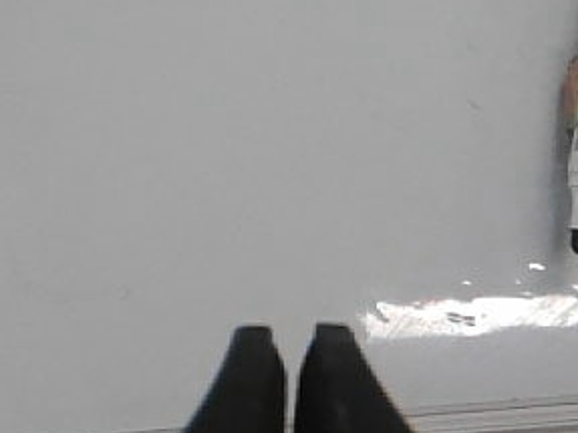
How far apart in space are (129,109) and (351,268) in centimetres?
9.9

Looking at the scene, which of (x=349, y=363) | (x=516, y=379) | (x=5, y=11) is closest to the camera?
(x=349, y=363)

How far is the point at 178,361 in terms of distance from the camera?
343 mm

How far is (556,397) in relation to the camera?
13.34 inches

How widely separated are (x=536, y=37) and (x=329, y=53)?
0.08 metres

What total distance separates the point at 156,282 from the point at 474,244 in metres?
0.11

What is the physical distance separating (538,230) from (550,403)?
2.26 inches

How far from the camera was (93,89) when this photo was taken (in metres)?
0.36

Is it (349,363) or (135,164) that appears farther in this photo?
(135,164)

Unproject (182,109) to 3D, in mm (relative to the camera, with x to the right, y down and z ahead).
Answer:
(-39, -39, 360)

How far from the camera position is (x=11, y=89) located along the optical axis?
364mm

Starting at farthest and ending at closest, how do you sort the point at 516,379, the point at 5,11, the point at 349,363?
the point at 5,11 > the point at 516,379 > the point at 349,363

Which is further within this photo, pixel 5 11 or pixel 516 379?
pixel 5 11

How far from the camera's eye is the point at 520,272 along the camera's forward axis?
1.134 feet

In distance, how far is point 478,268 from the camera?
346mm

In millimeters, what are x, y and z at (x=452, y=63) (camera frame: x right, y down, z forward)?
(60, -56, 360)

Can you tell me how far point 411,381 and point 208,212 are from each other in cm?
9.0

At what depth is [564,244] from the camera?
347 mm

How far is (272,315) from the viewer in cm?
34.5

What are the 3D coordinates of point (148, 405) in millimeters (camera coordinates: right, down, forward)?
(-47, 62, 340)

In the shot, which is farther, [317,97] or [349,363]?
[317,97]

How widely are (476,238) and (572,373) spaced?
5.4 centimetres

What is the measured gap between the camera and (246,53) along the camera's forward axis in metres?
0.36
